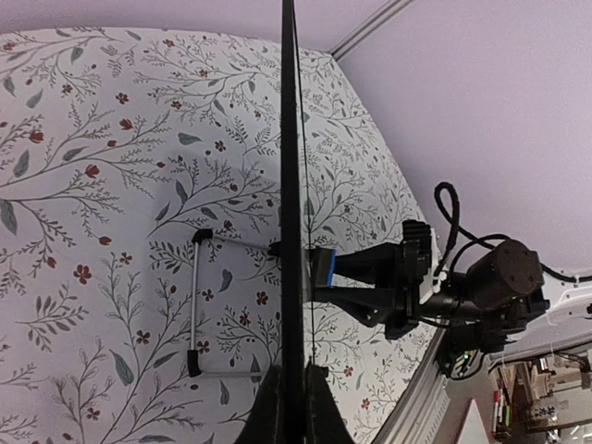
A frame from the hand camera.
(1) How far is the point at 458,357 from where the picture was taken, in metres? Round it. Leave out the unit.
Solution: 0.60
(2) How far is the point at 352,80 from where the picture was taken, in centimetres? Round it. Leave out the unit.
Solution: 81
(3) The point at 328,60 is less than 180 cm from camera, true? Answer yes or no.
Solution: Yes
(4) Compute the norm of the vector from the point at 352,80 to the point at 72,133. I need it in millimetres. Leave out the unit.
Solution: 731
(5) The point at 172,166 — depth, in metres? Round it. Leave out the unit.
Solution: 0.34
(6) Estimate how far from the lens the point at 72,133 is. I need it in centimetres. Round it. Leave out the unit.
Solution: 27
